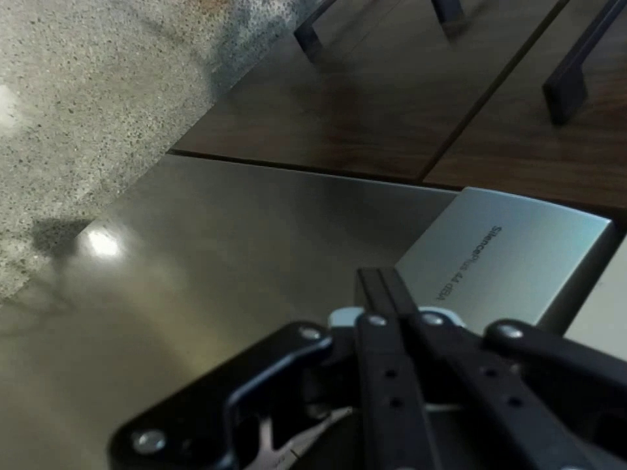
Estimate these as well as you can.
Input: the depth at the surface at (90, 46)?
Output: I'd say 0.807 m.
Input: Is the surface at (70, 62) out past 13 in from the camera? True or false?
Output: true
